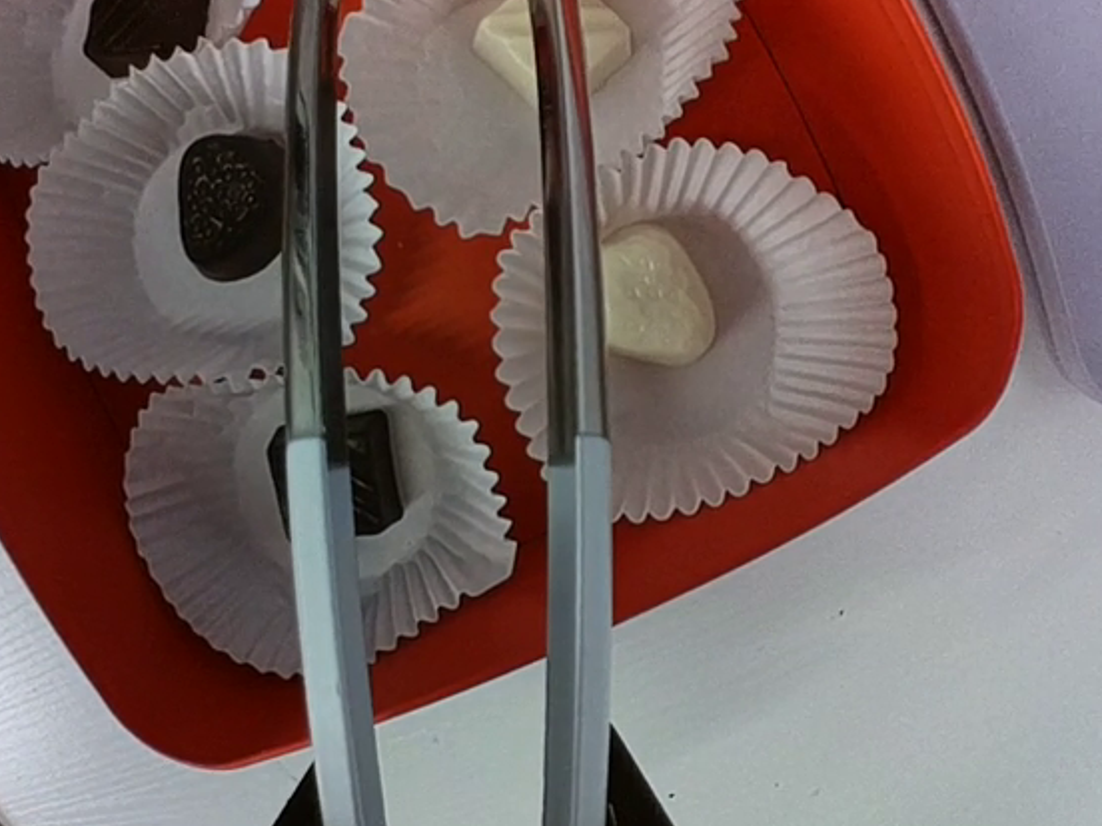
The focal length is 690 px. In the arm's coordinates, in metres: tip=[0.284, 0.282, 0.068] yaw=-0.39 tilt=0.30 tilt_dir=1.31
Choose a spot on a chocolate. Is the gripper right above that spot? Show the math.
Chocolate: pixel (150, 10)
Going straight down, the gripper lands at: (476, 576)
Gap right in the picture ~ -0.071 m
Gap up in the picture ~ 0.137 m
Picture right, in the arm's axes = (cos(yaw), sin(yaw)) = (cos(-0.39), sin(-0.39)) = (0.925, -0.380)
Picture up, in the arm's axes = (-sin(yaw), cos(yaw)) = (0.380, 0.925)
Move = gap right * picture right + gap up * picture up = -0.071 * (0.925, -0.380) + 0.137 * (0.380, 0.925) = (-0.014, 0.154) m
Target = tip + move = (0.284, 0.282) + (-0.014, 0.154) = (0.270, 0.436) m
Length of the move = sqrt((-0.014)**2 + 0.154**2) = 0.155 m
Lined up (within 0.02 m)? 0.155 >= 0.02, so no
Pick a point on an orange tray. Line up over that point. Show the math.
Orange tray: pixel (833, 84)
Going straight down, the gripper lands at: (476, 576)
Gap right in the picture ~ 0.074 m
Gap up in the picture ~ 0.112 m
Picture right, in the arm's axes = (cos(yaw), sin(yaw)) = (cos(-0.39), sin(-0.39)) = (0.925, -0.380)
Picture up, in the arm's axes = (-sin(yaw), cos(yaw)) = (0.380, 0.925)
Move = gap right * picture right + gap up * picture up = 0.074 * (0.925, -0.380) + 0.112 * (0.380, 0.925) = (0.111, 0.075) m
Target = tip + move = (0.284, 0.282) + (0.111, 0.075) = (0.395, 0.357) m
Length of the move = sqrt(0.111**2 + 0.075**2) = 0.134 m
Lined up to begin with (within 0.02 m)? 0.134 >= 0.02, so no
